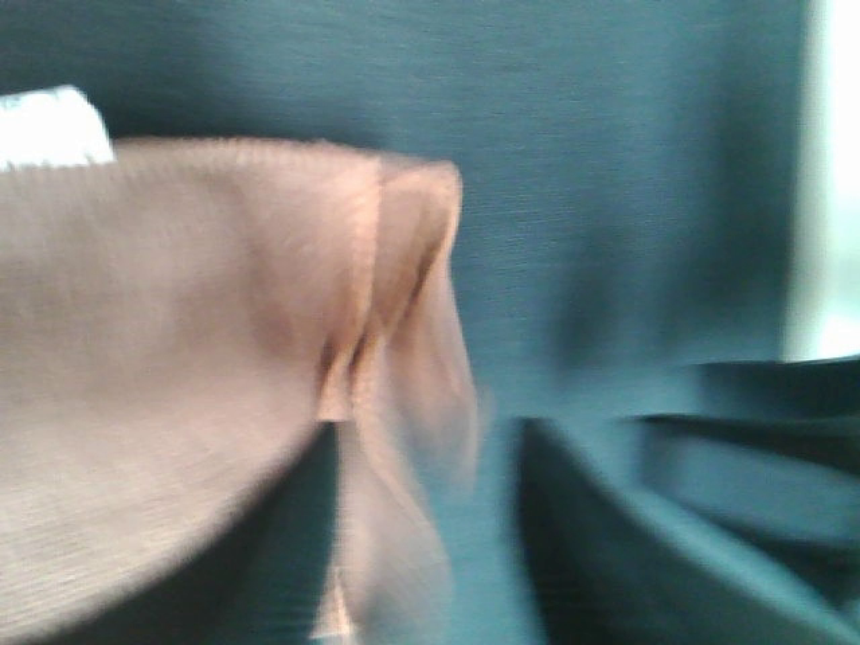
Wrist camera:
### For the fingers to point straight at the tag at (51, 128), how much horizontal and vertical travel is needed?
Left: 3.2 in; up: 2.1 in.

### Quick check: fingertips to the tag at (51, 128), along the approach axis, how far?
~2.0 in.

